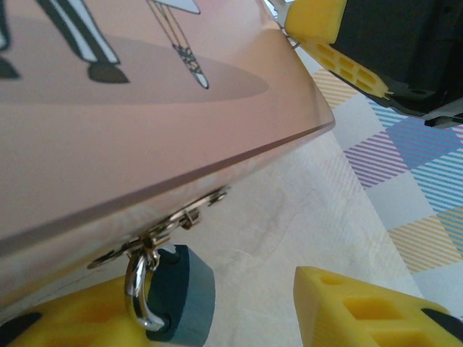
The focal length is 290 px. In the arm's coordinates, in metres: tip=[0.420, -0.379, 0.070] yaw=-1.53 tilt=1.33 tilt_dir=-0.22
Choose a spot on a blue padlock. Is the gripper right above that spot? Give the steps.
Blue padlock: pixel (184, 296)
Where the gripper would land: (147, 314)
Error right in the image ≈ -0.019 m (measured in the arm's xy plane; from this camera angle, the point appears right of the landing spot)
Error up in the image ≈ -0.010 m (measured in the arm's xy plane; from this camera angle, the point appears above the landing spot)
Image right, in the arm's axes = (cos(yaw), sin(yaw)) = (cos(-1.53), sin(-1.53)) = (0.041, -0.999)
Image up, in the arm's axes = (-sin(yaw), cos(yaw)) = (0.999, 0.041)
Move = error right · image right + error up · image up = -0.019 · (0.041, -0.999) + (-0.010) · (0.999, 0.041) = (-0.011, 0.019) m
Target = tip + move = (0.420, -0.379) + (-0.011, 0.019) = (0.409, -0.360) m
Distance to move = √((-0.011)² + 0.019²) = 0.022 m
Lined up (within 0.02 m)? 0.022 ≥ 0.02, so no
